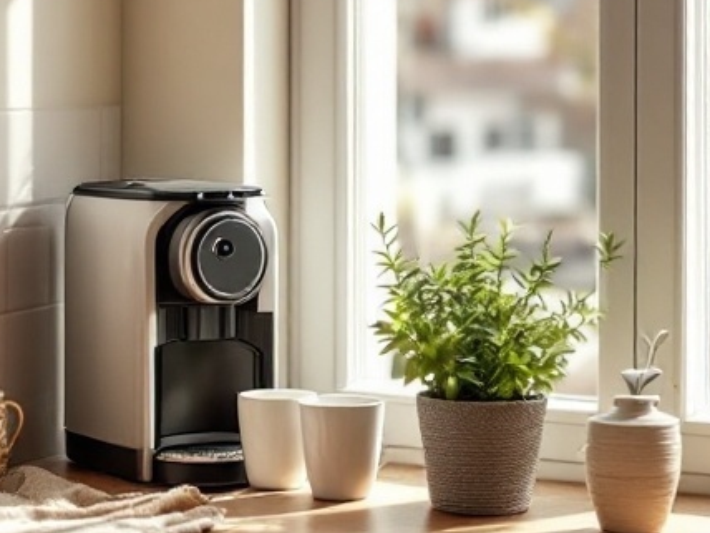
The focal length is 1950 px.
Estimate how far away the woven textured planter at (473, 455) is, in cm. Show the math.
Opposite edges: (416, 409), (547, 409)
Real size ≈ 14.4 cm
Size in the image = 547 − 416 = 131 px
Distance from the camera = focal length × real size ÷ size in the image = 1950 × 14.4 ÷ 131 = 214.4 cm
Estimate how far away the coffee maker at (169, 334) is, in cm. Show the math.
Opposite edges: (169, 180), (169, 487)
Real size ≈ 36.1 cm
Size in the image = 487 − 180 = 307 px
Distance from the camera = focal length × real size ÷ size in the image = 1950 × 36.1 ÷ 307 = 229.3 cm
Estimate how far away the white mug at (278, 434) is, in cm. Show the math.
Opposite edges: (274, 389), (274, 491)
Real size ≈ 11.9 cm
Size in the image = 491 − 389 = 102 px
Distance from the camera = focal length × real size ÷ size in the image = 1950 × 11.9 ÷ 102 = 227.5 cm
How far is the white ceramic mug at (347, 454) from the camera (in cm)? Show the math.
Opposite edges: (341, 393), (341, 502)
Real size ≈ 12.5 cm
Size in the image = 502 − 393 = 109 px
Distance from the camera = focal length × real size ÷ size in the image = 1950 × 12.5 ÷ 109 = 223.6 cm
